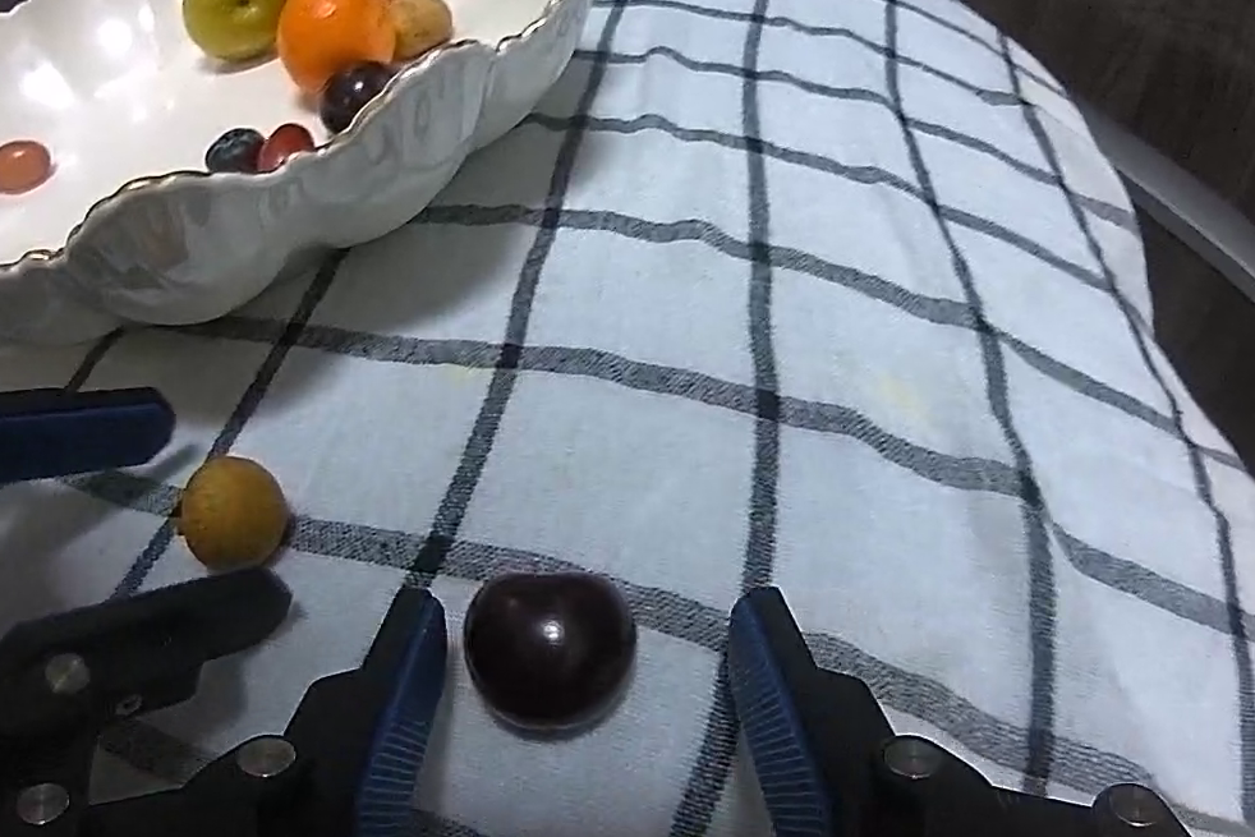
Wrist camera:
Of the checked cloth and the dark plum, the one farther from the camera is the checked cloth.
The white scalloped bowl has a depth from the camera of 6.2 inches.
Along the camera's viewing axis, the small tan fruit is 5.5 inches out.
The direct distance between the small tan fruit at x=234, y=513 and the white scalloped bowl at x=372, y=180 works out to 2.9 inches.
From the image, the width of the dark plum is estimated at 1.1 inches.
